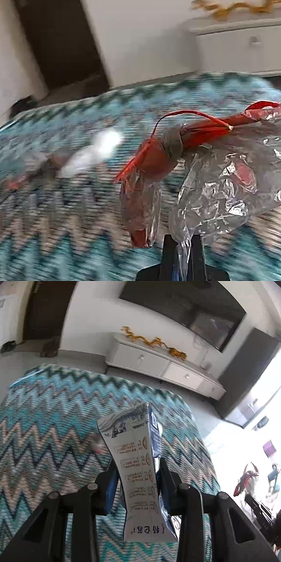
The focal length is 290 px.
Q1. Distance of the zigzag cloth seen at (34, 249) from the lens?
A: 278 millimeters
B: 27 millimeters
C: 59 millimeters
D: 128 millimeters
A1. A

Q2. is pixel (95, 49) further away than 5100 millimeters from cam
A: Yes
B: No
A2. B

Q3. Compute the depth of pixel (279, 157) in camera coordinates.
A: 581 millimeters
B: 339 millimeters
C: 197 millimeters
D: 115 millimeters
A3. D

